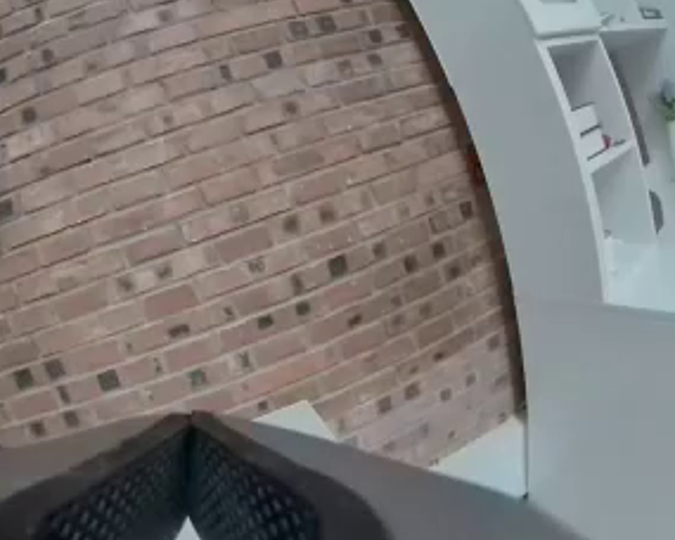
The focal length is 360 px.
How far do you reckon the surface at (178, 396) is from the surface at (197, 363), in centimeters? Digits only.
8.3
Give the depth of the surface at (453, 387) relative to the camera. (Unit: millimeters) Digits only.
953
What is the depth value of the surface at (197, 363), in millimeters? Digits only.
680
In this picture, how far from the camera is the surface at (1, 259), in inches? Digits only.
19.6
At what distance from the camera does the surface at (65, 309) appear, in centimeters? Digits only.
56.2
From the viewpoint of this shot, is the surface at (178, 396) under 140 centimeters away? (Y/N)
Y
